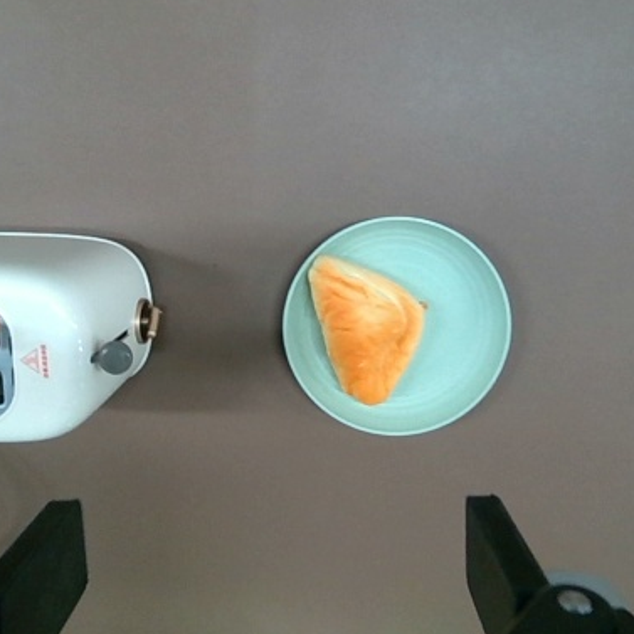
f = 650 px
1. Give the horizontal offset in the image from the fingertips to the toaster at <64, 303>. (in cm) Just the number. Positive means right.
-16.7
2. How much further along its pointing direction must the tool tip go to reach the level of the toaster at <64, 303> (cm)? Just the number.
28.7
